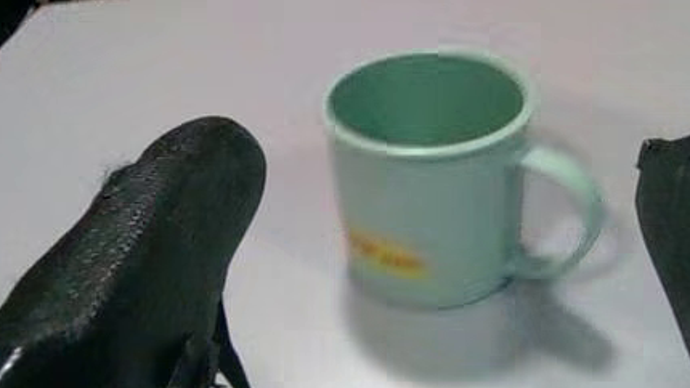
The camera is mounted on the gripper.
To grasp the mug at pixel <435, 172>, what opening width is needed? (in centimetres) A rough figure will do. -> 9 cm
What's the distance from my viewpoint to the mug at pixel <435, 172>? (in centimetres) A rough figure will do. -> 23 cm
